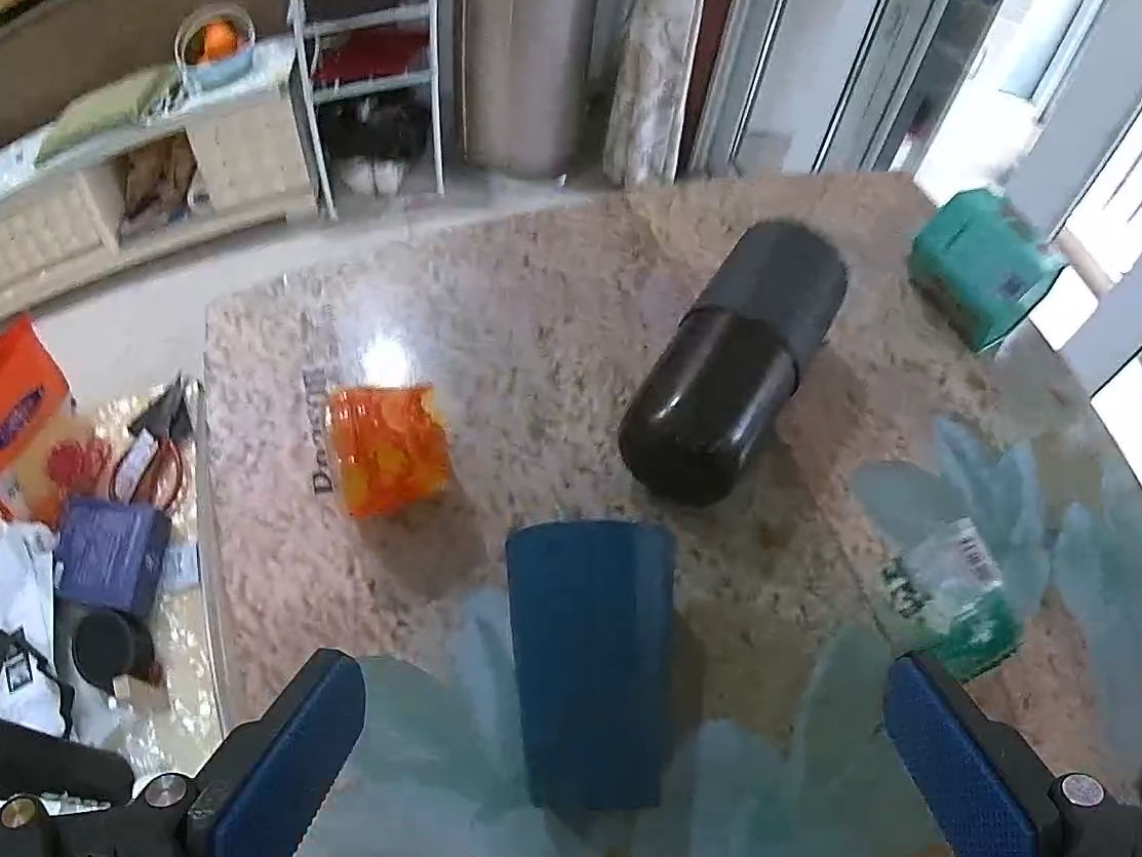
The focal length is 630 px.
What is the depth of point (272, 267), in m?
1.318
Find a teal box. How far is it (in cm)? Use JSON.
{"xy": [982, 264], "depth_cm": 38.6}
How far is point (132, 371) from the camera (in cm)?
112.2
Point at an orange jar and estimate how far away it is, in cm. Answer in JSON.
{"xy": [389, 444], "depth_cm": 27.0}
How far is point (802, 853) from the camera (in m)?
0.262
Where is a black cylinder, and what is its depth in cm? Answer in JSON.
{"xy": [697, 421], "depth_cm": 29.3}
